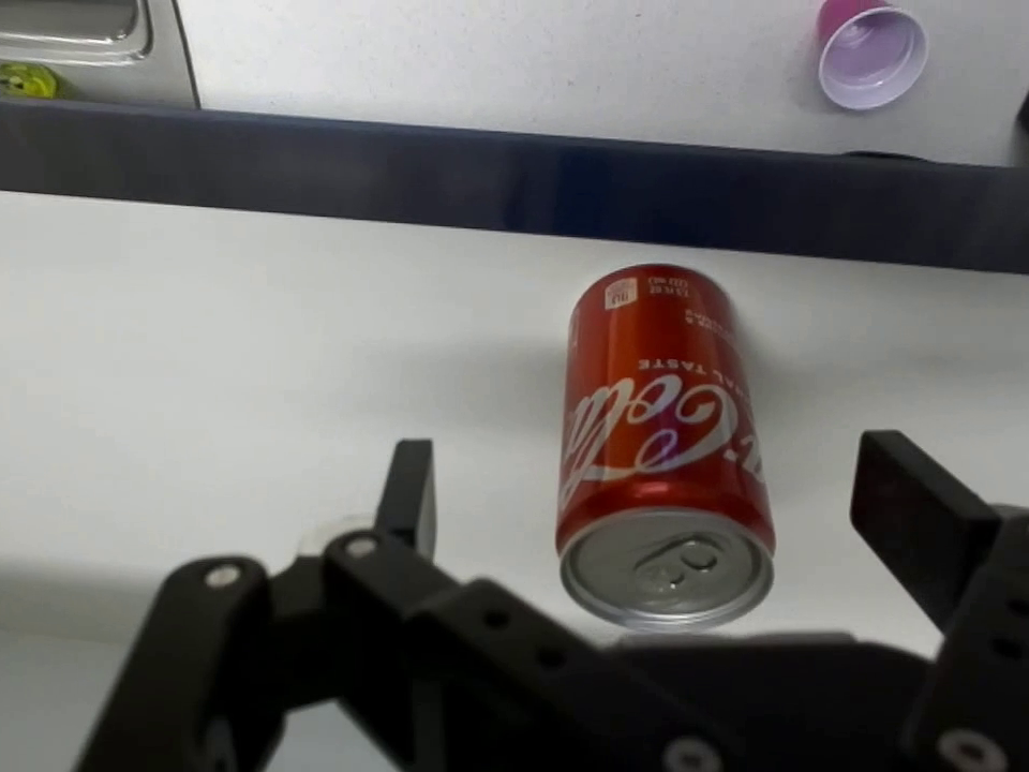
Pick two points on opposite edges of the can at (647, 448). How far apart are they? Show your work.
Physical span ≈ 5.3 cm
Edge pixels: (562, 448), (758, 448)
Span in the image = 758 - 562 = 196 px
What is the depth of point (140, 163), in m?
0.282
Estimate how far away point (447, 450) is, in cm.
33.2
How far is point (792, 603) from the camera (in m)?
0.379
